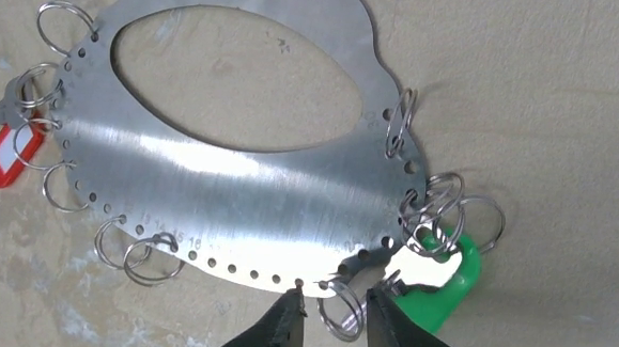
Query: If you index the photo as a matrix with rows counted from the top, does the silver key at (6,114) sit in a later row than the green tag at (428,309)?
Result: no
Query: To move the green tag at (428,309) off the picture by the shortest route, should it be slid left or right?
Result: right
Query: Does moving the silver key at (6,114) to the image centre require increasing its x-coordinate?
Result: yes
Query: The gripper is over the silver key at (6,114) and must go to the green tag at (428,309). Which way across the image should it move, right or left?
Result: right
